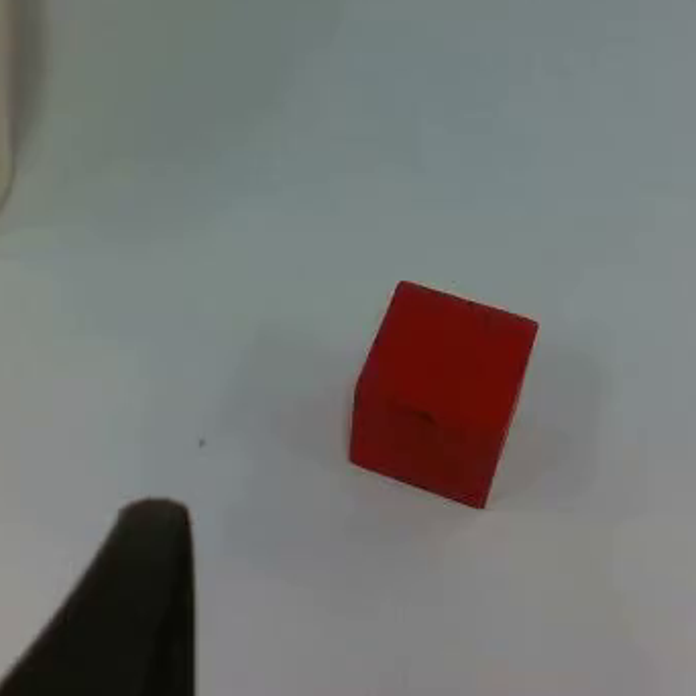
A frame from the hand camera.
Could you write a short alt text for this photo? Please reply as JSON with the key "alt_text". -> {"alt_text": "A red block resting on a pale surface, with a dark gripper finger at the lower left"}
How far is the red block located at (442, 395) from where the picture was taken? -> From the lens, the red block located at (442, 395) is about 39.5 cm away.
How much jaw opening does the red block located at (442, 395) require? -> The red block located at (442, 395) is approximately 5.0 cm in width.
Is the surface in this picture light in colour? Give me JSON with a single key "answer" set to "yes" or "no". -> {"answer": "yes"}
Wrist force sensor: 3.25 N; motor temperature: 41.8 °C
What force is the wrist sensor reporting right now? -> The wrist sensor is reporting a force of 3.25 N.
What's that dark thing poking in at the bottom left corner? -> A gripper finger
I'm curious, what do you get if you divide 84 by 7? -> Dividing 84 by 7 gives 12.
